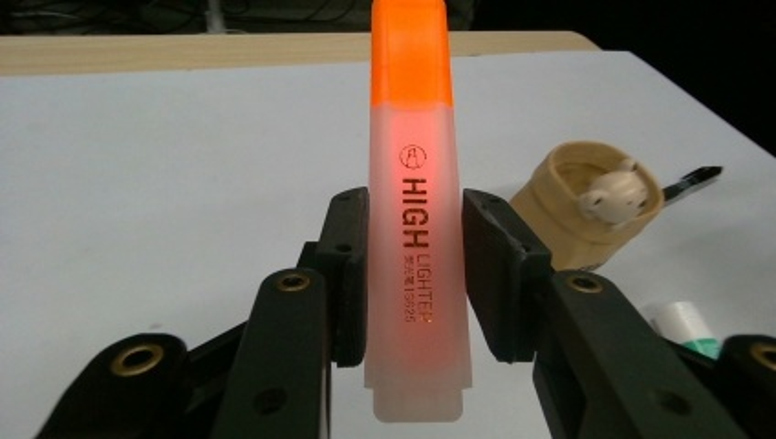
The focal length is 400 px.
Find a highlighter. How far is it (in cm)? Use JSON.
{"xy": [418, 357], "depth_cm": 8.8}
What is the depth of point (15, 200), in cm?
23.4
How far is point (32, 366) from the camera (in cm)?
18.3
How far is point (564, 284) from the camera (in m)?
0.07
